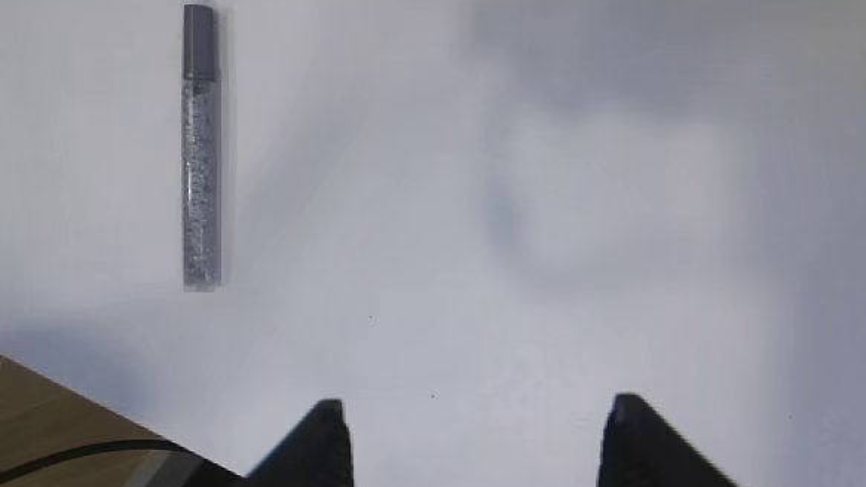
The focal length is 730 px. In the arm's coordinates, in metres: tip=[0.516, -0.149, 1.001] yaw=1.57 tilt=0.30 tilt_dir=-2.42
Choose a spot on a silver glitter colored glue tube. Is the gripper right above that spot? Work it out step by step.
Silver glitter colored glue tube: pixel (199, 55)
Where the gripper would land: (556, 226)
Offset right in the picture ~ -0.163 m
Offset up in the picture ~ 0.074 m
Picture right, in the arm's axes = (cos(yaw), sin(yaw)) = (cos(1.57), sin(1.57)) = (0.001, 1.000)
Picture up, in the arm's axes = (-sin(yaw), cos(yaw)) = (-1.000, 0.001)
Move = offset right * picture right + offset up * picture up = -0.163 * (0.001, 1.000) + 0.074 * (-1.000, 0.001) = (-0.074, -0.163) m
Target = tip + move = (0.516, -0.149) + (-0.074, -0.163) = (0.442, -0.312) m
Length of the move = sqrt((-0.074)**2 + (-0.163)**2) = 0.179 m
Lined up (within 0.02 m)? 0.179 >= 0.02, so no
